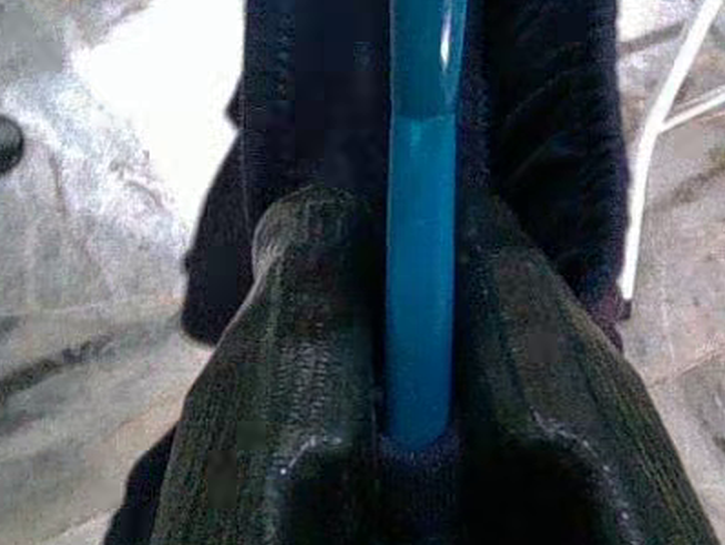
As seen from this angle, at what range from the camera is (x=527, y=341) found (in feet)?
0.21

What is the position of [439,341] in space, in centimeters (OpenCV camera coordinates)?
(0.7, 0.6, 7.0)

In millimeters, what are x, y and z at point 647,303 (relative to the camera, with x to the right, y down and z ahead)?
(378, 40, 973)

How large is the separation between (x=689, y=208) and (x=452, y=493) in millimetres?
1068

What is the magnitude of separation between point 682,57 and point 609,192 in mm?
786

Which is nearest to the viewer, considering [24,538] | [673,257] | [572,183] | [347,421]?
[347,421]

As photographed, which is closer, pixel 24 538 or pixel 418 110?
pixel 418 110

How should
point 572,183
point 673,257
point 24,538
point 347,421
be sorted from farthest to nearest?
1. point 673,257
2. point 24,538
3. point 572,183
4. point 347,421

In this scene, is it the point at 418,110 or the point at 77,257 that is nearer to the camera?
the point at 418,110

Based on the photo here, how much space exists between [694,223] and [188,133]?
702 millimetres

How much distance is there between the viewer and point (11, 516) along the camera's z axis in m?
0.71

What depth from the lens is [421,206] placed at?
6.8cm

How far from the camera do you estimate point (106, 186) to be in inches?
31.42

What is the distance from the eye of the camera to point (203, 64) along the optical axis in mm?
863

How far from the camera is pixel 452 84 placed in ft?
0.23

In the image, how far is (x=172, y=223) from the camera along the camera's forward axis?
0.81 metres

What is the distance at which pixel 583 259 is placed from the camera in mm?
100

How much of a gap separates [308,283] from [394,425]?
0.052ft

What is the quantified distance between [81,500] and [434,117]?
2.462 feet

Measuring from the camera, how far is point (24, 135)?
0.78 metres

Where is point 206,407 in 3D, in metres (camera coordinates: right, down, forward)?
(-0.013, 0.011, 0.062)

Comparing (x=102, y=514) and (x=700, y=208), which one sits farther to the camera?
(x=700, y=208)

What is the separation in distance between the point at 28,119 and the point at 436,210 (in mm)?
826
